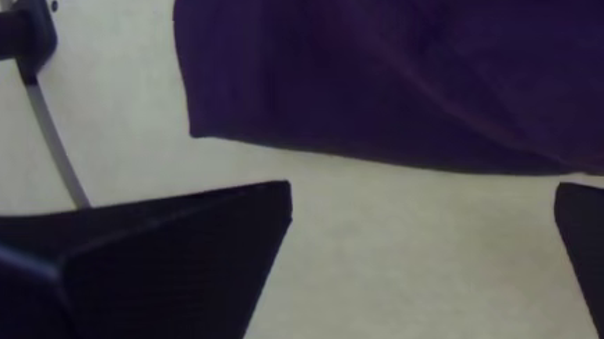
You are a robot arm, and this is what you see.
The depth of pixel 493,242 is 173 mm.
The camera depth at pixel 118,40 is 222 mm.
Pixel 371,77 lies at roughly 153 mm from the camera.
Between pixel 493,242 and pixel 118,40, the distance is 195 mm.
Looking through the camera, pixel 252,334 is about 248 mm away.
